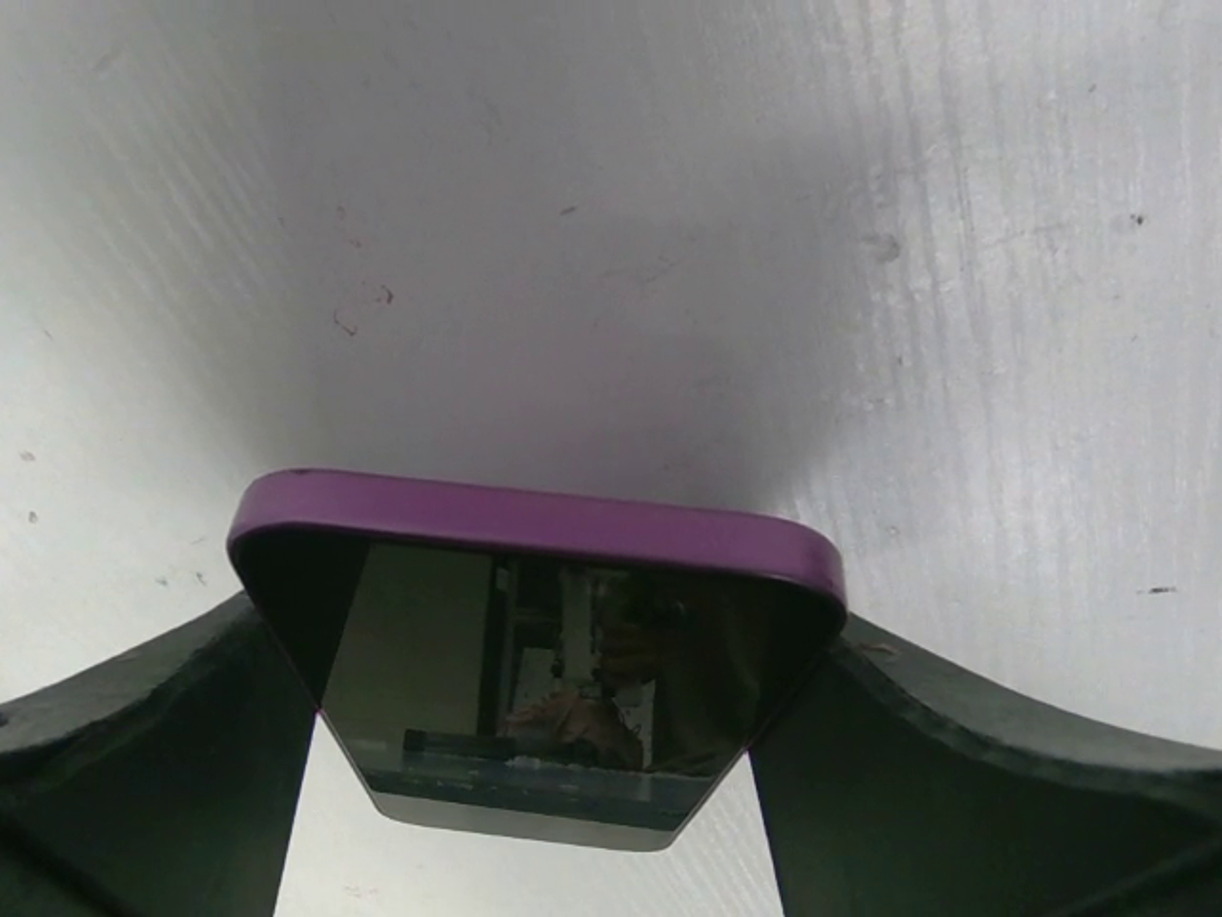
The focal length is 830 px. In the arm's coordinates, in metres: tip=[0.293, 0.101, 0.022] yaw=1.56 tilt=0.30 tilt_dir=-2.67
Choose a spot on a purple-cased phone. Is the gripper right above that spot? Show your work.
Purple-cased phone: pixel (371, 505)
Spot straight below the gripper: (535, 564)
Gap right in the image ≈ -0.012 m
Gap up in the image ≈ 0.043 m
Image right, in the arm's axes = (cos(yaw), sin(yaw)) = (cos(1.56), sin(1.56)) = (0.011, 1.000)
Image up, in the arm's axes = (-sin(yaw), cos(yaw)) = (-1.000, 0.011)
Move = gap right * image right + gap up * image up = -0.012 * (0.011, 1.000) + 0.043 * (-1.000, 0.011) = (-0.043, -0.012) m
Target = tip + move = (0.293, 0.101) + (-0.043, -0.012) = (0.250, 0.089) m
Length of the move = sqrt((-0.043)^2 + (-0.012)^2) = 0.045 m
Lined up (within 0.02 m)? 0.045 >= 0.02, so no
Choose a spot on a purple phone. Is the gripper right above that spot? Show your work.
Purple phone: pixel (550, 644)
Spot straight below the gripper: (535, 564)
Gap right in the image ≈ 0.008 m
Gap up in the image ≈ 0.018 m (measured parallel to the ground, though from here the point appears below the landing spot)
Image right, in the arm's axes = (cos(yaw), sin(yaw)) = (cos(1.56), sin(1.56)) = (0.011, 1.000)
Image up, in the arm's axes = (-sin(yaw), cos(yaw)) = (-1.000, 0.011)
Move = gap right * image right + gap up * image up = 0.008 * (0.011, 1.000) + 0.018 * (-1.000, 0.011) = (-0.018, 0.008) m
Target = tip + move = (0.293, 0.101) + (-0.018, 0.008) = (0.275, 0.109) m
Length of the move = sqrt((-0.018)^2 + 0.008^2) = 0.01970 m
Lined up (within 0.02 m)? 0.01970 < 0.02, so yes
